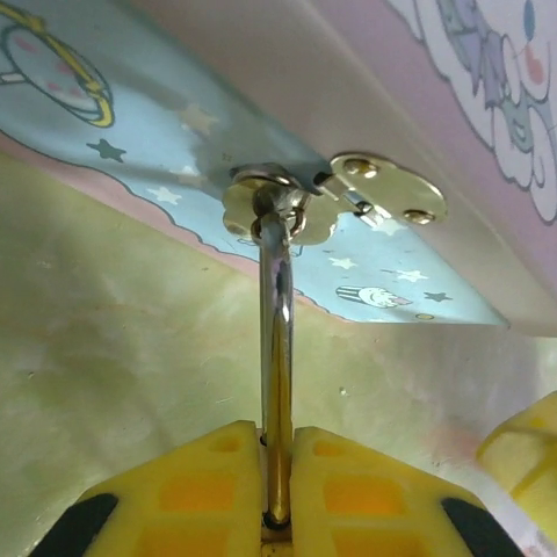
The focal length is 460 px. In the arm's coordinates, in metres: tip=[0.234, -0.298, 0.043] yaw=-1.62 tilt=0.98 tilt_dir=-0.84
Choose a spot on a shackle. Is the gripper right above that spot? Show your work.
Shackle: at (274, 337)
Going straight down, the gripper lands at: (192, 404)
Gap right in the image ≈ -0.017 m (measured parallel to the ground, though from here the point appears right of the landing spot)
Gap up in the image ≈ 0.017 m
Image right, in the arm's axes = (cos(yaw), sin(yaw)) = (cos(-1.62), sin(-1.62)) = (-0.049, -0.999)
Image up, in the arm's axes = (-sin(yaw), cos(yaw)) = (0.999, -0.049)
Move = gap right × image right + gap up × image up = -0.017 × (-0.049, -0.999) + 0.017 × (0.999, -0.049) = (0.018, 0.016) m
Goal = tip + move = (0.234, -0.298) + (0.018, 0.016) = (0.252, -0.282) m
Distance to move = √(0.018² + 0.016²) = 0.024 m
Lined up (within 0.02 m)? 0.024 ≥ 0.02, so no
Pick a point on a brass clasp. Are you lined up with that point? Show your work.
Brass clasp: at (388, 192)
Going straight down, the gripper lands at: (192, 404)
Gap right in the image ≈ -0.015 m (measured parallel to the ground, though from here the point appears right of the landing spot)
Gap up in the image ≈ 0.038 m
Image right, in the arm's axes = (cos(yaw), sin(yaw)) = (cos(-1.62), sin(-1.62)) = (-0.049, -0.999)
Image up, in the arm's axes = (-sin(yaw), cos(yaw)) = (0.999, -0.049)
Move = gap right × image right + gap up × image up = -0.015 × (-0.049, -0.999) + 0.038 × (0.999, -0.049) = (0.039, 0.013) m
Goal = tip + move = (0.234, -0.298) + (0.039, 0.013) = (0.273, -0.285) m
Distance to move = √(0.039² + 0.013²) = 0.041 m
Lined up (within 0.02 m)? 0.041 ≥ 0.02, so no
